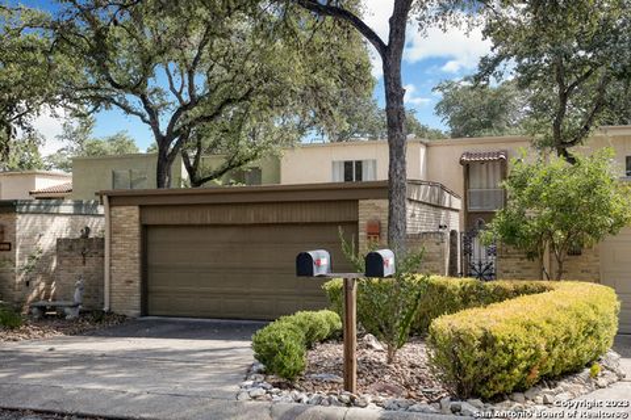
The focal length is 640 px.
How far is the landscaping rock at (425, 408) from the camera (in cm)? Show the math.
Edge pixels: (407, 408), (440, 411)
Real size ≈ 30.1 cm
Apparent size = √((440 - 407)² + (411 - 408)²) = 33 px
Depth = focal length · real size / apparent size = 640 · 30.1 / 33 = 583.8 cm
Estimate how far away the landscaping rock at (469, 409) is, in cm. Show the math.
Edge pixels: (460, 407), (479, 411)
Real size ≈ 17.5 cm
Apparent size = √((479 - 460)² + (411 - 407)²) = 19 px
Depth = focal length · real size / apparent size = 640 · 17.5 / 19 = 589.5 cm
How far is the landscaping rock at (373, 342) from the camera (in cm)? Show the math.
Edge pixels: (365, 334), (383, 352)
Real size ≈ 34.6 cm
Apparent size = √((383 - 365)² + (352 - 334)²) = 25 px
Depth = focal length · real size / apparent size = 640 · 34.6 / 25 = 885.8 cm
